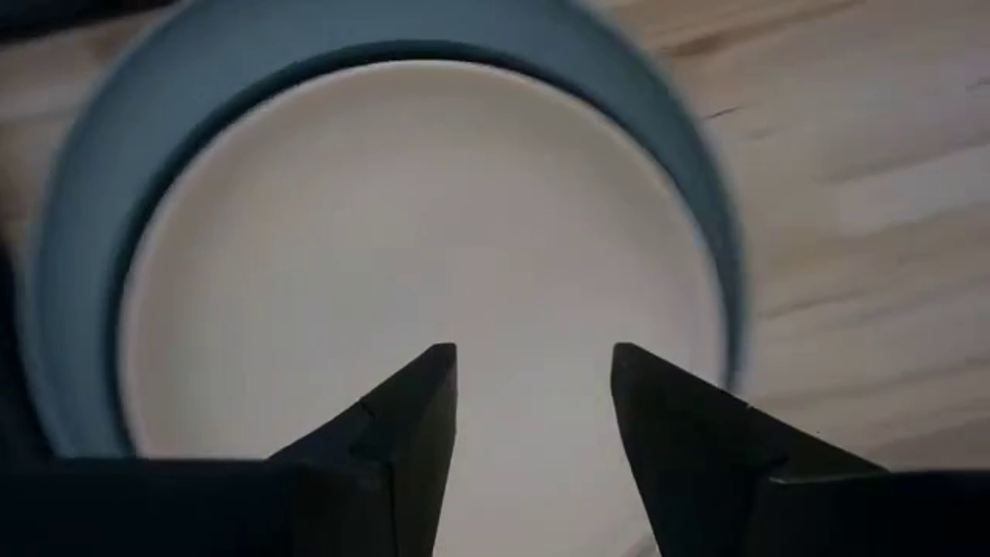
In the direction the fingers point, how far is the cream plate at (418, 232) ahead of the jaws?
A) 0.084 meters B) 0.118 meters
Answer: A)
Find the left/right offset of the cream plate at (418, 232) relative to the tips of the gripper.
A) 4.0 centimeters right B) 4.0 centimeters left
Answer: B)
